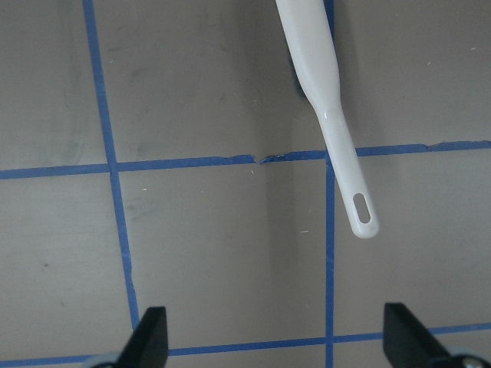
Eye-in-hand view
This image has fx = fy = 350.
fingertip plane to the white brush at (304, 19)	6.5 in
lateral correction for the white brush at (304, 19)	right
